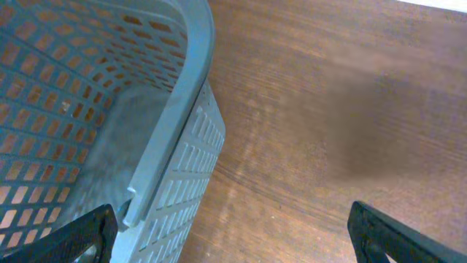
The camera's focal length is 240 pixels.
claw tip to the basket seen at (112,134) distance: 41.1 cm.
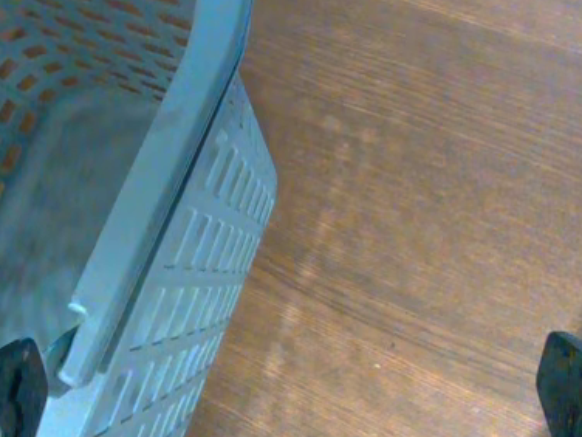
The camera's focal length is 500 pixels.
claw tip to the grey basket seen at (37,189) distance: 41.1 cm.
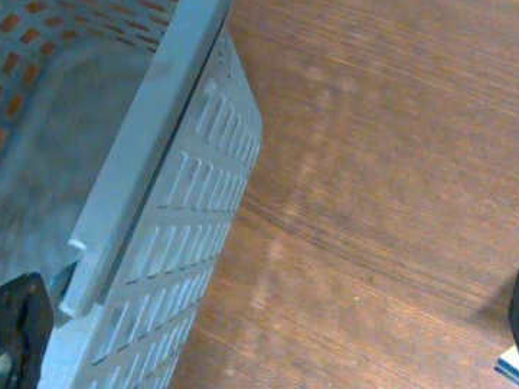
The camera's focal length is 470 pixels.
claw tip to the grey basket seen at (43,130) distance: 41.3 cm.
